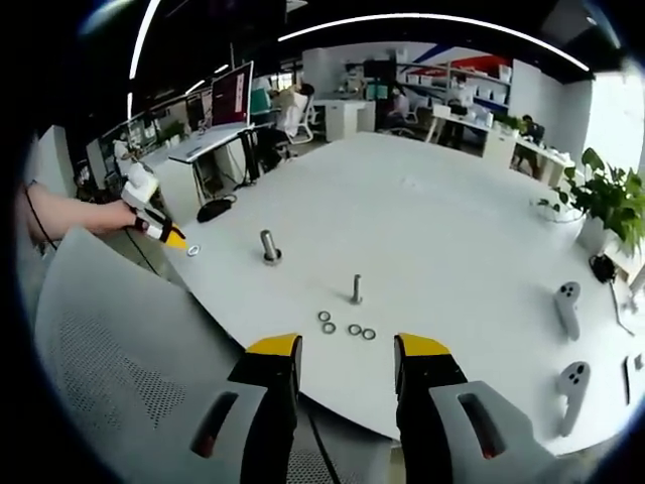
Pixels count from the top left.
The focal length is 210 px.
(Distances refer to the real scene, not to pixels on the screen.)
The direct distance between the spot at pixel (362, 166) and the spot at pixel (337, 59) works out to 5680 millimeters.
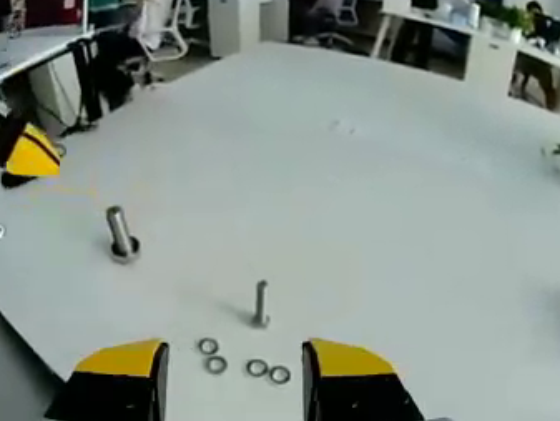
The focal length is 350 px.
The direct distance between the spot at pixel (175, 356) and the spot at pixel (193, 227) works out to 172 millimeters.
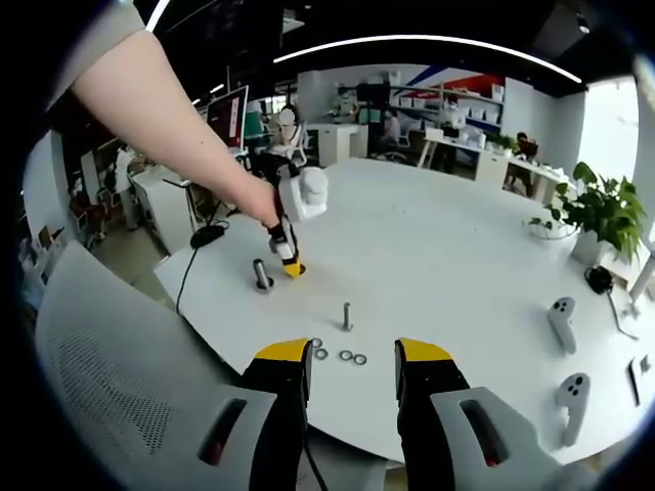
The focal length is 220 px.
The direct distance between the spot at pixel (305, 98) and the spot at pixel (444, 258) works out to 6382 millimeters.
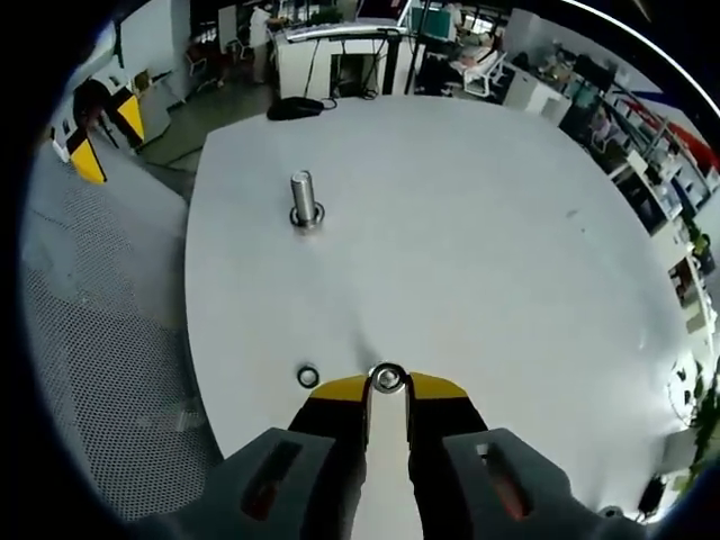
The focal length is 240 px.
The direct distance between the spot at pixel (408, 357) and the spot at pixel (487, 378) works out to 77 millimeters.
